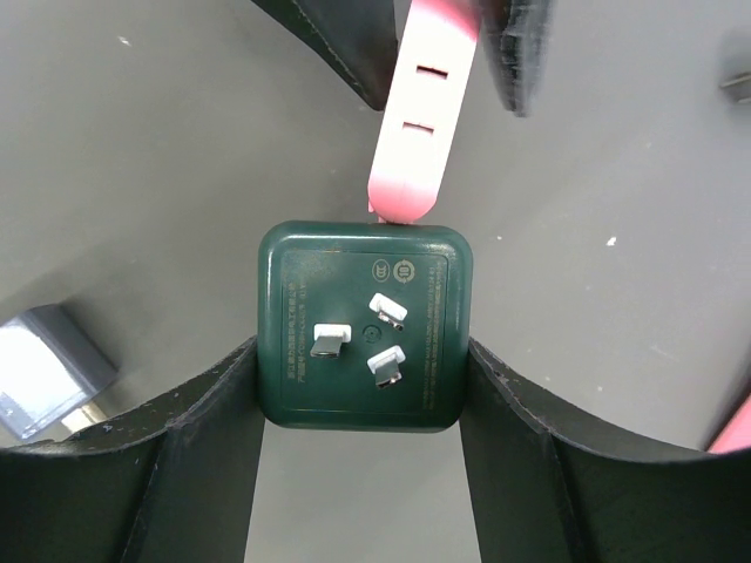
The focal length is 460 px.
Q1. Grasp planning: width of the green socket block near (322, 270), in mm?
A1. My estimate is 55 mm.

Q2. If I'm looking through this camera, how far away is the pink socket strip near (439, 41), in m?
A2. Estimated at 0.102 m.

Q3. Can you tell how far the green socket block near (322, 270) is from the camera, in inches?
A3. About 4.7 in.

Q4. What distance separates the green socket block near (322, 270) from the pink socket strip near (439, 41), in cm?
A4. I'd say 6.0 cm.

